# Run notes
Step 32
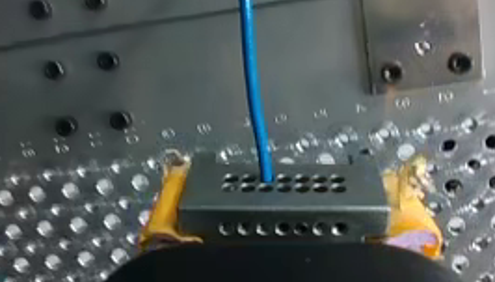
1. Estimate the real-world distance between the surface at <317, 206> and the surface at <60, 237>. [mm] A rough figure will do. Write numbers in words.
Two hundred forty-three millimetres
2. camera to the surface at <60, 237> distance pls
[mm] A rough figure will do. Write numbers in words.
Three hundred twenty millimetres
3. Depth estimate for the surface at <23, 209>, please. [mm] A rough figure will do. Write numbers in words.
Three hundred twenty-two millimetres
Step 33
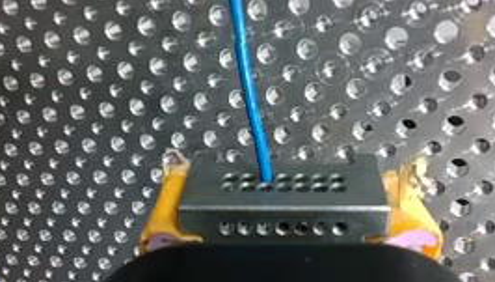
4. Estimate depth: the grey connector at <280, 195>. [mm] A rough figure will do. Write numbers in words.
One hundred seventeen millimetres
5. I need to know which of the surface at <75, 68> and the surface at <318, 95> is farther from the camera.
The surface at <75, 68>
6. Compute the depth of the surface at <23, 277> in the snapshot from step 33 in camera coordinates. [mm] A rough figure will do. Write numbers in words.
Three hundred ninety-five millimetres
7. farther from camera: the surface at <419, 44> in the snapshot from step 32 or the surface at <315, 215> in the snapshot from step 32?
The surface at <419, 44> in the snapshot from step 32
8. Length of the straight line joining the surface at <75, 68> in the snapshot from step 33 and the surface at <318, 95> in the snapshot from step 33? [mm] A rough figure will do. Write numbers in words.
One hundred thirty-three millimetres
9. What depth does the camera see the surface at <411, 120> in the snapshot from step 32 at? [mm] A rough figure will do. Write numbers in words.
Two hundred sixty-six millimetres
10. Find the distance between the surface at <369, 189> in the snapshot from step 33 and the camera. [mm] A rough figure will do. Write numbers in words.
One hundred seventeen millimetres
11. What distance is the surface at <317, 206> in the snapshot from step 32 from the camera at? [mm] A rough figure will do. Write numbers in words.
One hundred twelve millimetres
